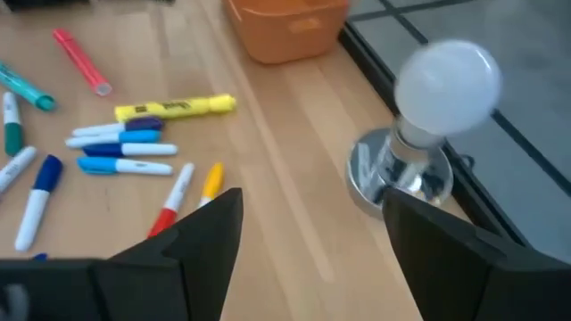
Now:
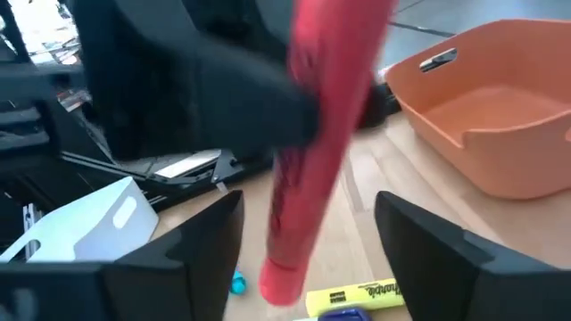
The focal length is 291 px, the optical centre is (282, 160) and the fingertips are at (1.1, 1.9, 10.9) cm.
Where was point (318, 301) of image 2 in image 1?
[125, 112]
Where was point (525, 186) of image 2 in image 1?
[269, 55]
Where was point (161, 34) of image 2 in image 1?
out of view
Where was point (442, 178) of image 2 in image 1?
[230, 44]
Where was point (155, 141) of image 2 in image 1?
out of view
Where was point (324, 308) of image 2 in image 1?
[130, 116]
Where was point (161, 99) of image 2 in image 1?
out of view
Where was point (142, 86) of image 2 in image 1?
out of view
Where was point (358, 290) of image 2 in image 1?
[156, 105]
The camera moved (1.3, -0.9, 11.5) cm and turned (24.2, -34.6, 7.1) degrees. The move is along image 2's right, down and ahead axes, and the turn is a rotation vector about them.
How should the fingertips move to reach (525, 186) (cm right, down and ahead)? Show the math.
Same point in image 1: (269, 55)
Lens distortion: small
With the camera's turn undone = (269, 55) rotated by (-24.2, 34.6, -7.1) degrees = (454, 170)
Parallax in x = 454 − 525 = -71 px
Pixels from centre = 454 − 282 = 172 px
Depth = (focal length × move right − pixels from centre × move ahead) ÷ parallax = (291 × 1.3 − 172 × 11.5) ÷ (-71) = (378.3 − 1978) ÷ (-71) = -1599.7 ÷ (-71) = 22.5 cm
Right of the camera ≈ 19.0 cm
Down from the camera ≈ 2.1 cm
Offset = (right, down, depth) − fingertips = (19.0, 2.1, 22.5) − (1.1, 1.9, 10.9) = (17.9, 0.2, 11.6) cm
Is that point where the fingertips would close? no
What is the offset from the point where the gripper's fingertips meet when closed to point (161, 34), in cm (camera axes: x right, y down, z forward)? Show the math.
Same point in image 1: out of view, so can't triangulate
Depth by eye ≈ 9.0 cm
Right of the camera = (x − centre x) × depth ÷ focal length = (161 − 282) × 9.0 ÷ 291 = -3.7 cm
Down from the camera = (y − centre y) × depth ÷ focal length = (34 − 160) × 9.0 ÷ 291 = -3.9 cm
Offset = (right, down, depth) − fingertips = (-3.7, -3.9, 9.0) − (1.1, 1.9, 10.9) = (-4.8, -5.8, -1.9) cm
Is that point where the fingertips would close? no
